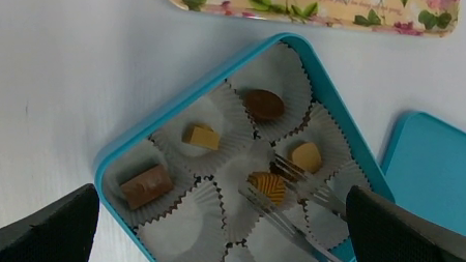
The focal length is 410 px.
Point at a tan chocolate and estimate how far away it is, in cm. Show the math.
Location: (201, 136)
Edges: (186, 131), (218, 140)
Span in the image = √((218 − 186)² + (140 − 131)²) = 33 px
Real span ≈ 2.5 cm
Depth = focal length × real span / span in the image = 410 × 2.5 / 33 = 31.1 cm
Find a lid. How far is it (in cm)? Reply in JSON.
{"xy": [447, 177], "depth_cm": 42.9}
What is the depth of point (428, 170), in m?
0.418
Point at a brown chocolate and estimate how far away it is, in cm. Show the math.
Location: (145, 187)
Edges: (125, 197), (169, 176)
Span in the image = √((169 − 125)² + (197 − 176)²) = 49 px
Real span ≈ 3.5 cm
Depth = focal length × real span / span in the image = 410 × 3.5 / 49 = 29.3 cm
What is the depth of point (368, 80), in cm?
38.3
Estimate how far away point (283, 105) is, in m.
0.337
